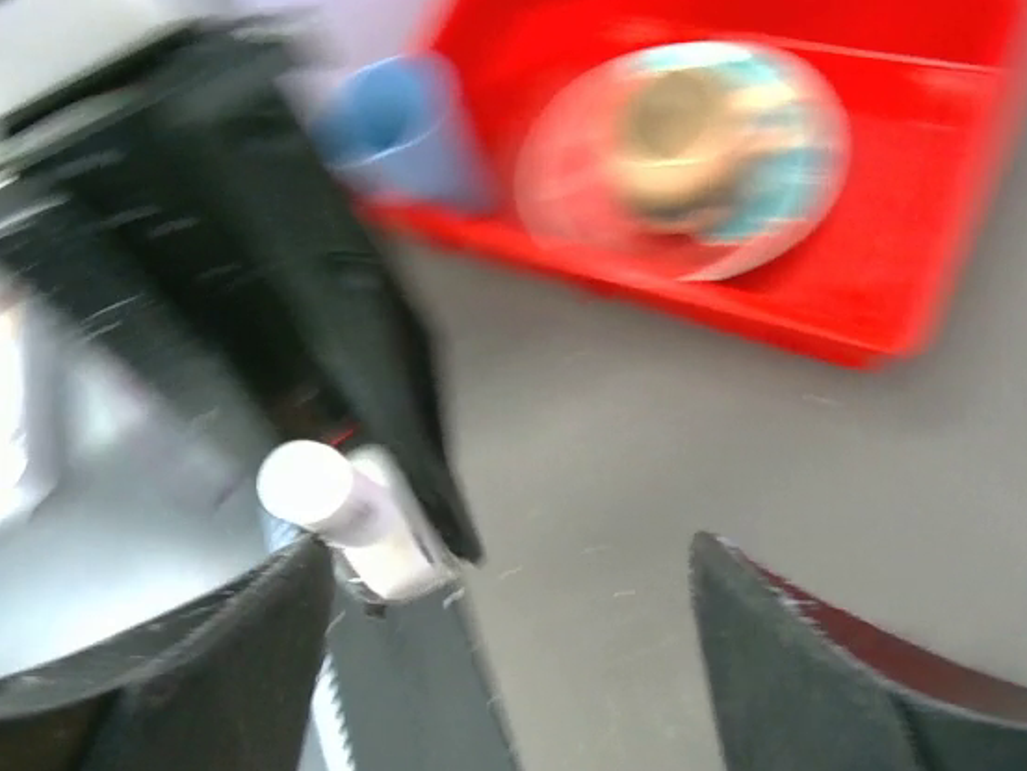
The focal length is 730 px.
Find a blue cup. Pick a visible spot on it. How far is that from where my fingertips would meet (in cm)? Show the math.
Where the fingertips would meet: at (512, 549), depth ≈ 14.9 cm
Blue cup: at (368, 138), depth ≈ 54.7 cm
Forward = object depth − fingertip depth = 54.7 − 14.9 = 39.8 cm
Right of the fingertips ≈ -11.9 cm
Down from the fingertips ≈ -25.5 cm
Distance = √(forward² + right² + down²) = √(39.8² + (-11.9)² + (-25.5)²) = 48.7 cm
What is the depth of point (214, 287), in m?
0.177
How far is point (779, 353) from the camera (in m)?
0.513
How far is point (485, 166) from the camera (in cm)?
63.4
